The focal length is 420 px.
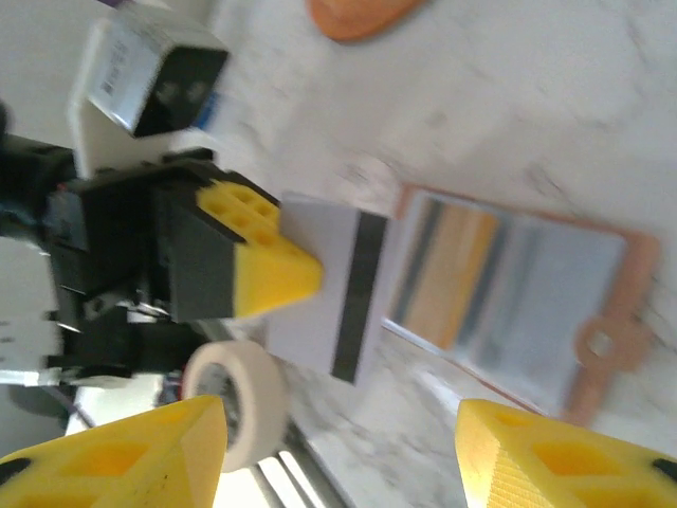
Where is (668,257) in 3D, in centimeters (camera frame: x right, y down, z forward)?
(15.4, 0.0, 19.3)

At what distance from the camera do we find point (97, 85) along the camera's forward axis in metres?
0.154

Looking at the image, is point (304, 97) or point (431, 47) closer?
point (431, 47)

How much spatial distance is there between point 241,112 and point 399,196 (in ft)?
0.928

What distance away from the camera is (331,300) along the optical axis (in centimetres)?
18.5

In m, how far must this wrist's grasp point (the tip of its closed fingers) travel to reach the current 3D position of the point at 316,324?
0.101

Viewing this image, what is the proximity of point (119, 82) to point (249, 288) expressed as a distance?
0.091 metres

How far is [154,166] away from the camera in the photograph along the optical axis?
184 mm

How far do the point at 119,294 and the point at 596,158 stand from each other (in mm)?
247

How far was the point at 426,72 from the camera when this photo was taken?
1.012 feet

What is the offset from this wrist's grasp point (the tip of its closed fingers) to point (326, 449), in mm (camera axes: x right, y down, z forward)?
(-10, 118, 241)

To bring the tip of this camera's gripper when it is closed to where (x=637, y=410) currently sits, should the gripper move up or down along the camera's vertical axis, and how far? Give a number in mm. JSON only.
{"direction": "down", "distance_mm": 36}

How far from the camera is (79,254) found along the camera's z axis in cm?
15.8

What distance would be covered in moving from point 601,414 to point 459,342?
7.8 centimetres

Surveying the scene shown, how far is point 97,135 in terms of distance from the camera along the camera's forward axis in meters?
0.169

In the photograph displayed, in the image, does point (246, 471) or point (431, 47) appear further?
point (246, 471)

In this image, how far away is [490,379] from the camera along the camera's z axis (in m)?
0.236

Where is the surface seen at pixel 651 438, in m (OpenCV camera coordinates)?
(0.143, 0.083, 0.189)

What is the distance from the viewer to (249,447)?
35.1 cm

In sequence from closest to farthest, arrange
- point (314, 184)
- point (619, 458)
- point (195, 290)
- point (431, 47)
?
point (619, 458) < point (195, 290) < point (431, 47) < point (314, 184)

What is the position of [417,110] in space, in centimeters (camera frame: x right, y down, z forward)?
(5.9, -11.0, 31.1)

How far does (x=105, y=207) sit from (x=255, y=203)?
0.062 m

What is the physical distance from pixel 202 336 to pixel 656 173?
0.460 metres

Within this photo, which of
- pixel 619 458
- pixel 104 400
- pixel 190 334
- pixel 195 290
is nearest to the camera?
pixel 619 458

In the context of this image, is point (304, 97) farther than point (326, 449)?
Yes

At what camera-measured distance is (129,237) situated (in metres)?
0.175

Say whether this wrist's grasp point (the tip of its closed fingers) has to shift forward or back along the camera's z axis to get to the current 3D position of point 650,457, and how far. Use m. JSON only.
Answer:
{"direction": "back", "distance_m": 0.029}
